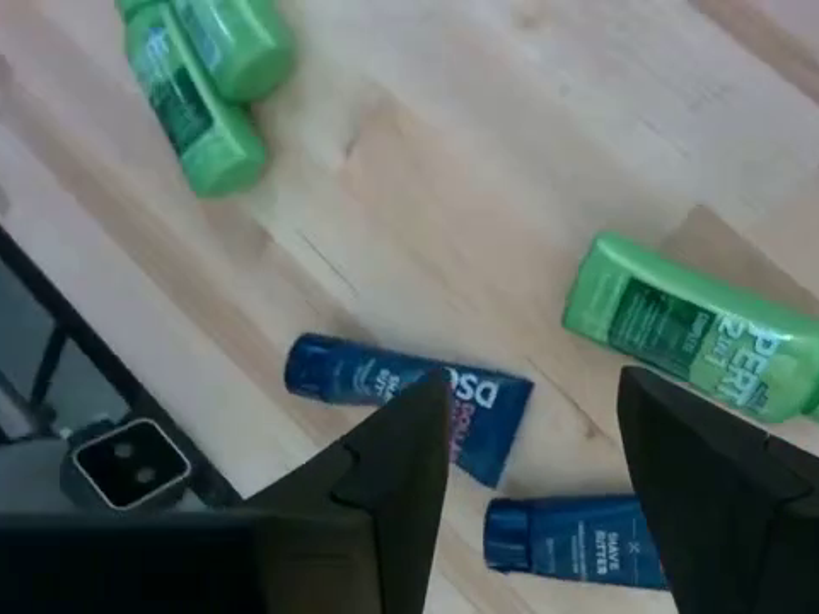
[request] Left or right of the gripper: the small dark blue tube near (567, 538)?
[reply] That's right.
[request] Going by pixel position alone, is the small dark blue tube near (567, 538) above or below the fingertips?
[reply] The small dark blue tube near (567, 538) appears below the fingertips in the shot.
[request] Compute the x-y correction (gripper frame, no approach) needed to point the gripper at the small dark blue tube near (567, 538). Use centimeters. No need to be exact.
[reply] Move the gripper 2 centimeters to the right and 10 centimeters down.
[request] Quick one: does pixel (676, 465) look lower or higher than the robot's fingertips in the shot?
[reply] Pixel (676, 465) is lower in the shot.
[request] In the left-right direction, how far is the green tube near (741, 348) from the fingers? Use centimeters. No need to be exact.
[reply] 6 centimeters to the right, more or less.
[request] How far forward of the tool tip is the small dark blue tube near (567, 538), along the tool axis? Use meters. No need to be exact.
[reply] About 0.07 meters.
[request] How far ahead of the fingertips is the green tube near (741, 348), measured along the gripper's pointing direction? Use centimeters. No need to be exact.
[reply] About 6 centimeters.
